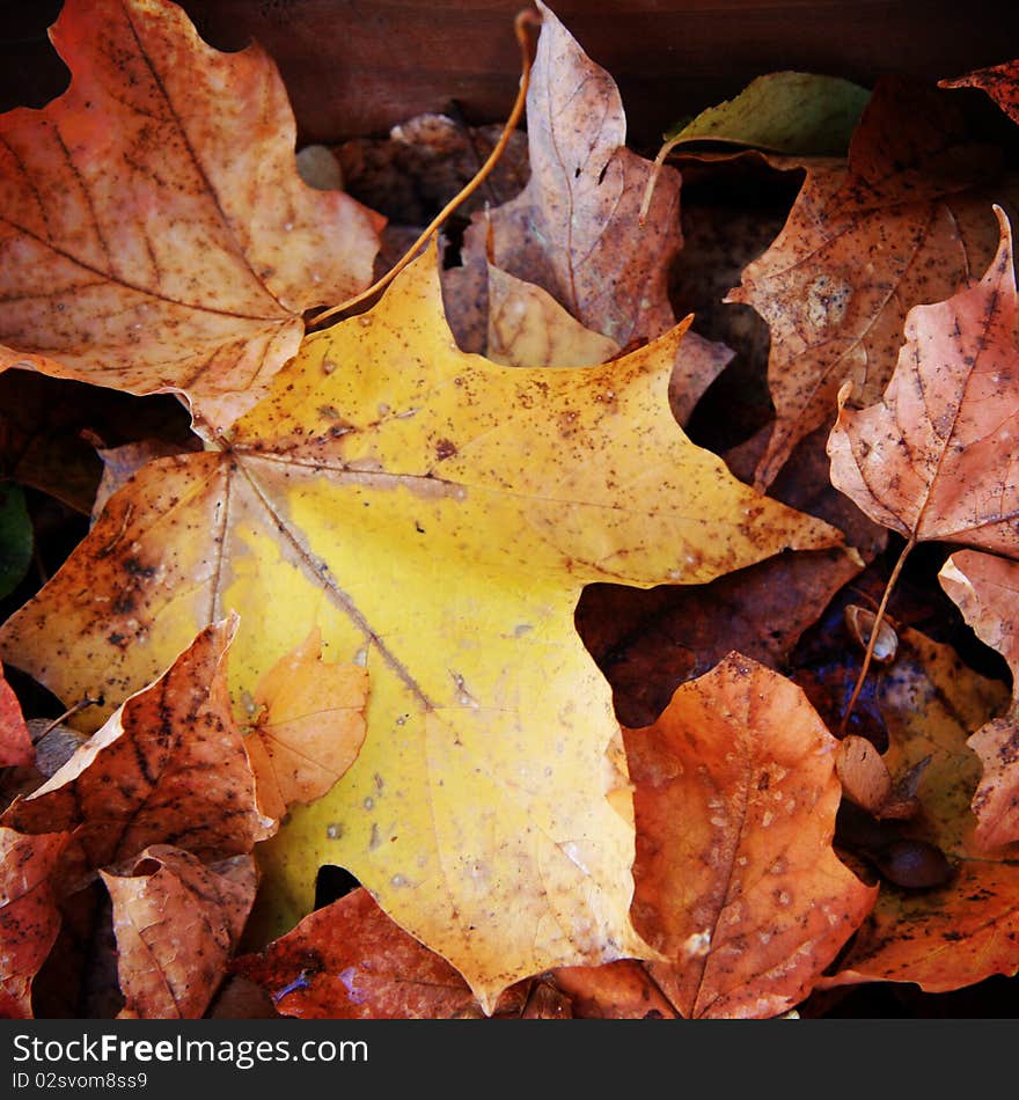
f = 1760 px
A grasp on the brown seed pod at pixel (913, 864) requires a jaw opening of about 0.8 cm.
The depth of the green leaf at pixel (783, 116) is 30.3 cm.
